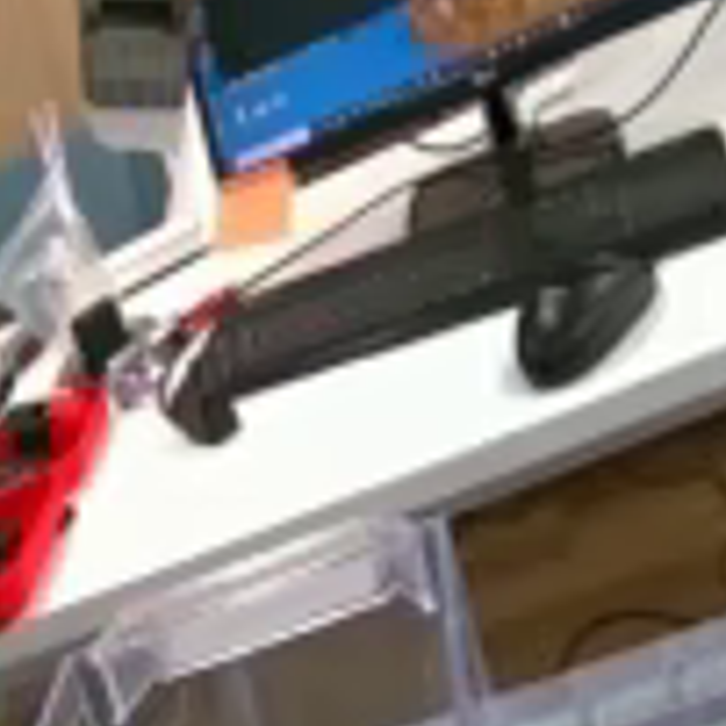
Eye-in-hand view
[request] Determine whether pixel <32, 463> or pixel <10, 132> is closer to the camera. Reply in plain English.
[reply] Between pixel <10, 132> and pixel <32, 463>, the nearer to the camera turns out to be pixel <32, 463>.
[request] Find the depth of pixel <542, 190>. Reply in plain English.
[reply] Pixel <542, 190> is at a depth of 33.5 inches.
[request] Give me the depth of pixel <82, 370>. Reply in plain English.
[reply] Pixel <82, 370> lies at roughly 38.2 inches from the camera.
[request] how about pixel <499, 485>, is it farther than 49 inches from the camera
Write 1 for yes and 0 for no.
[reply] 0
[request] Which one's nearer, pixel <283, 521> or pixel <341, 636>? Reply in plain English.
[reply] Looking at pixel <283, 521> and pixel <341, 636>, what sits nearer the lens is pixel <341, 636>.
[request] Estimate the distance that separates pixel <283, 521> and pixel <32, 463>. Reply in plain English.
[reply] The estimated distance from pixel <32, 463> to pixel <283, 521> is 12.4 inches.
